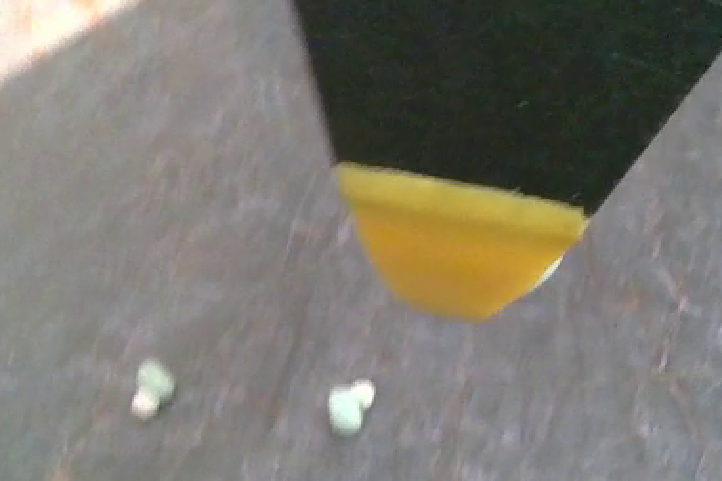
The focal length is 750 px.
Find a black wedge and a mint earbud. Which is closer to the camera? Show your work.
Black wedge: pixel (514, 42), depth ~ 9.0 cm
Mint earbud: pixel (148, 388), depth ~ 35.5 cm
Comparison: 9.0 < 35.5
Closer: black wedge
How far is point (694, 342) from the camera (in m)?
0.360
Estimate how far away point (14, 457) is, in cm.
34.5
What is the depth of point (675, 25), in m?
0.086
